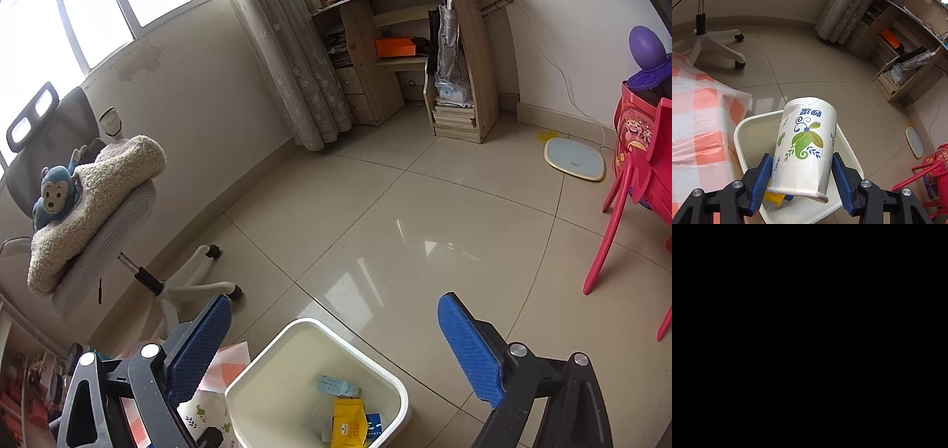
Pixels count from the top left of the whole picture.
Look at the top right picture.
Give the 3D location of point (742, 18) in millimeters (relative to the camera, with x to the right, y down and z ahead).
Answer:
(-537, -786, 898)

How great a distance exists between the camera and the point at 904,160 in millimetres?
771

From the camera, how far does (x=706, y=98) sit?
0.24 m

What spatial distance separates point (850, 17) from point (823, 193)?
1.32 m

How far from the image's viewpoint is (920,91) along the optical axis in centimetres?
106.7

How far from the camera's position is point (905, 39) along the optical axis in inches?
41.33

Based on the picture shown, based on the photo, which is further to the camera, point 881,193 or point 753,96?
point 753,96

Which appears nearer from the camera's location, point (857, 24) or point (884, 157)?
point (884, 157)

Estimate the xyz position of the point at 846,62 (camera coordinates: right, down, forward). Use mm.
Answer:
(312, -425, 1148)

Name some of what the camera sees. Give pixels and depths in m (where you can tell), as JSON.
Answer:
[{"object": "orange-and-white checked tablecloth", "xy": [676, 107]}, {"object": "white square plastic trash bin", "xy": [748, 127], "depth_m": 0.254}]

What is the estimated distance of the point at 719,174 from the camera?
0.573ft

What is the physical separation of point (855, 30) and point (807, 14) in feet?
1.58

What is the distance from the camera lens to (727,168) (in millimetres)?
187

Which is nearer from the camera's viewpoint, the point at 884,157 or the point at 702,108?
the point at 702,108

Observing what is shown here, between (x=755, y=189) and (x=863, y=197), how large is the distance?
0.06 meters

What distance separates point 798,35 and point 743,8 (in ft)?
1.77

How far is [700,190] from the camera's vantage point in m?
0.06

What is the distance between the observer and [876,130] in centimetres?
80.1
